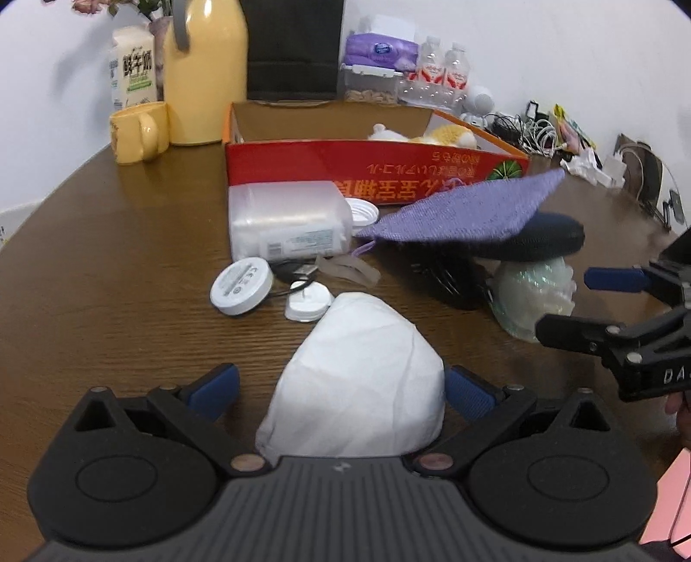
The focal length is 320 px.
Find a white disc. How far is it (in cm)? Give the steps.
Position in the image: (241, 290)
Edge pixels: (216, 308), (268, 264)
Span in the image = √((268 - 216)² + (308 - 264)²) = 68 px
Real span ≈ 4.0 cm
Depth = focal length · real span / span in the image = 320 · 4.0 / 68 = 18.8 cm
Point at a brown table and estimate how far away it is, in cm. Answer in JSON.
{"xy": [108, 267], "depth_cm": 20.7}
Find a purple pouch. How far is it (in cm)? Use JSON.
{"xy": [466, 212], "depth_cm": 18.3}
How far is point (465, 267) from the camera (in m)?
0.204
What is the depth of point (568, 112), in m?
0.699
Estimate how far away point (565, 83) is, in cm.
63.6
